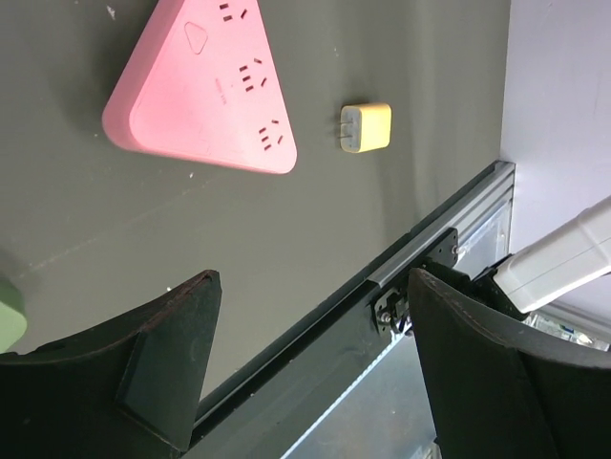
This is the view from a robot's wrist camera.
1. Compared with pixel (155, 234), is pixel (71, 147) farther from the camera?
No
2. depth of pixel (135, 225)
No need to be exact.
25 centimeters
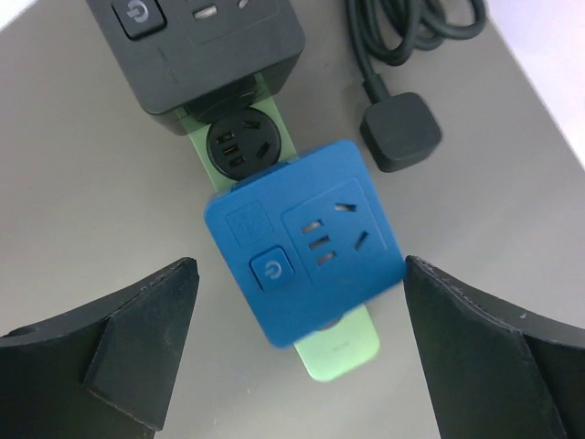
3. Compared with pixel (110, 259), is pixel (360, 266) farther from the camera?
No
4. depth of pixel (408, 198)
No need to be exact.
23 centimeters
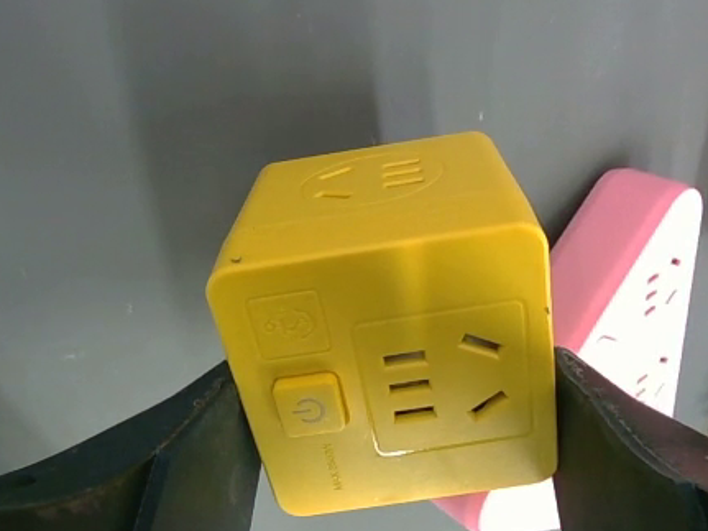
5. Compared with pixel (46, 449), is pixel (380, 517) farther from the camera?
Yes
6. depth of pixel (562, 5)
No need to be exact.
19 centimeters
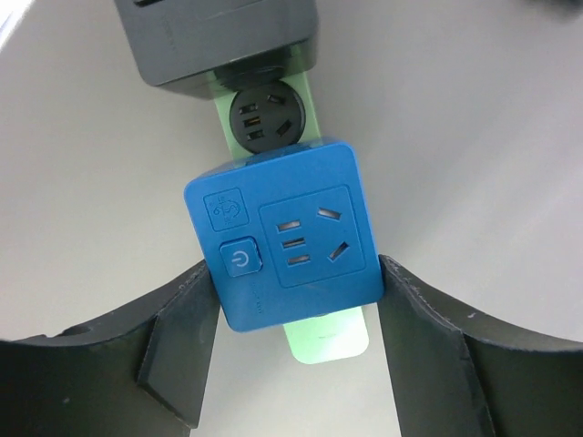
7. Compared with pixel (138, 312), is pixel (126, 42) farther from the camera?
Yes
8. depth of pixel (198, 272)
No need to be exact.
12 centimeters
